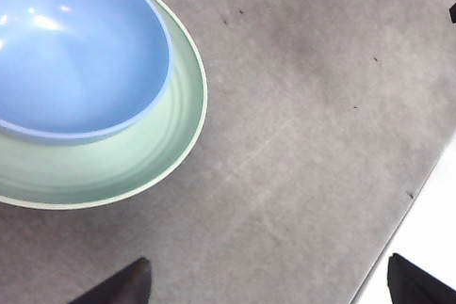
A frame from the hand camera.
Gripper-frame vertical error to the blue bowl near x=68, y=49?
up by 4.1 cm
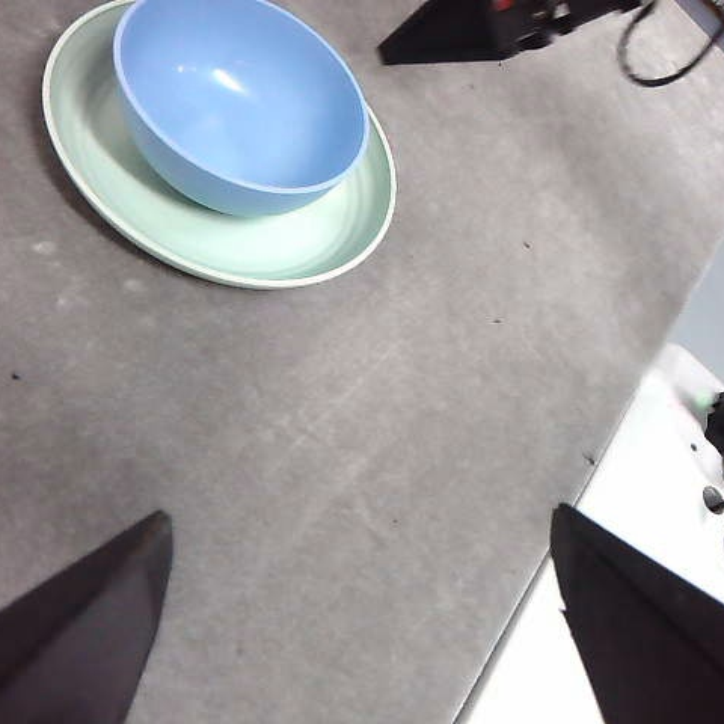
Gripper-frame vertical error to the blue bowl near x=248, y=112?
up by 6.8 cm
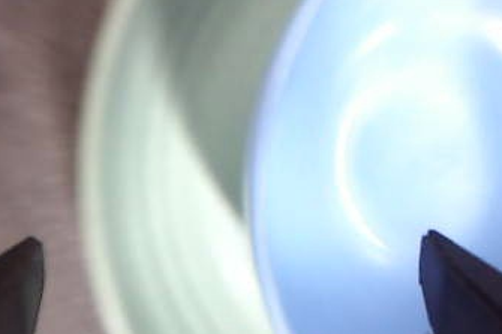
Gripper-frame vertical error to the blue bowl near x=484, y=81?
up by 0.5 cm
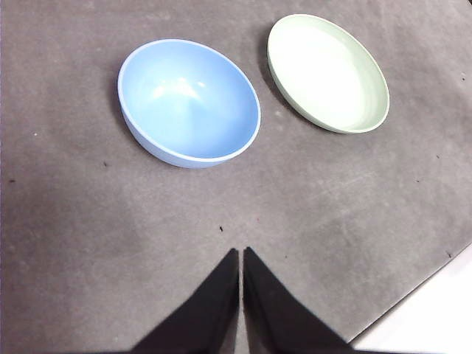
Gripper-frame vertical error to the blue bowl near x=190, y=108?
up by 1.4 cm
